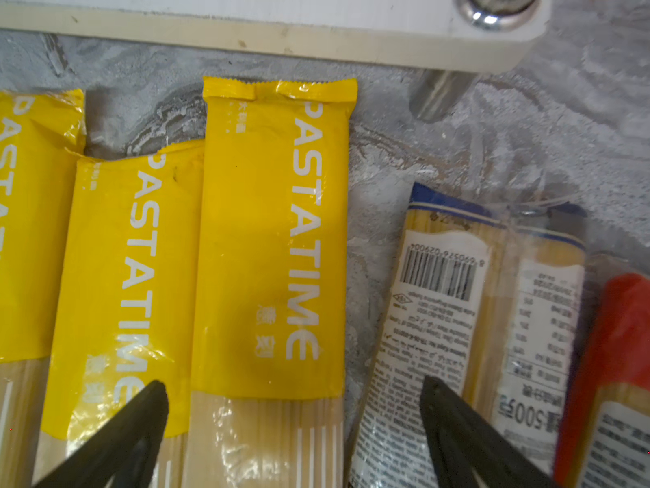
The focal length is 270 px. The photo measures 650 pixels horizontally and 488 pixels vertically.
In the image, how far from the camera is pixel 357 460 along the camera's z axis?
0.458 ft

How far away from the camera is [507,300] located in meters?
0.137

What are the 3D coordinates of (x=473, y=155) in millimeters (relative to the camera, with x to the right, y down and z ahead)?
(87, -50, 176)

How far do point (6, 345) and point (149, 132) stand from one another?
0.461ft

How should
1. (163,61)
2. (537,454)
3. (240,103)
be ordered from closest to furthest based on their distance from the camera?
(537,454) < (240,103) < (163,61)

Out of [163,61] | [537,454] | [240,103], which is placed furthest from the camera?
[163,61]

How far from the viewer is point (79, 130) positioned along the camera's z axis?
6.04 inches

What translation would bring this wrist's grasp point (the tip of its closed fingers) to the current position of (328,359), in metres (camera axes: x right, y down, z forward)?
(0.014, 0.003, 0.040)

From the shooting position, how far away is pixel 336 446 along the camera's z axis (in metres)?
0.132

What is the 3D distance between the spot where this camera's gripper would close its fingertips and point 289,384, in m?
0.039

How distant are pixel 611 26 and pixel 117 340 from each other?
1.089ft

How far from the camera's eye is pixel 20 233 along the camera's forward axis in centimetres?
13.1

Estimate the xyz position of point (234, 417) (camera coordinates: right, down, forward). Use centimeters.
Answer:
(-4.4, 7.8, 12.7)

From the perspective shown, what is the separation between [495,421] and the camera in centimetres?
12.9

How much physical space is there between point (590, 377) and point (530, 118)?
0.134 metres

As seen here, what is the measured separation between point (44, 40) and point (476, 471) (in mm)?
335

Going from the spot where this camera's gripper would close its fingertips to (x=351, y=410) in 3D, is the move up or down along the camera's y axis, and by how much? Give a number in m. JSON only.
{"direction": "down", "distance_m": 0.039}

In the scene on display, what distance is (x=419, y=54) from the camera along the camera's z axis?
0.119m

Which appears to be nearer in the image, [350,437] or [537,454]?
[537,454]

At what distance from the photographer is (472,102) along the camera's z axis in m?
0.180

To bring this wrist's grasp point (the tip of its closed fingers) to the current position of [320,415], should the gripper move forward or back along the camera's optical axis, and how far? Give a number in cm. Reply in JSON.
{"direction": "forward", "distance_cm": 3.7}

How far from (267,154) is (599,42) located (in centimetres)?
21.2

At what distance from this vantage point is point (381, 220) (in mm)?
170

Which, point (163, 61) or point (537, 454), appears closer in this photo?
point (537, 454)

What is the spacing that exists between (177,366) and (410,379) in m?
0.118

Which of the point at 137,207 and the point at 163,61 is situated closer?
the point at 137,207

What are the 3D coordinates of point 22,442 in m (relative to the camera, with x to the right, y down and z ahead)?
(-0.166, 0.103, 0.130)
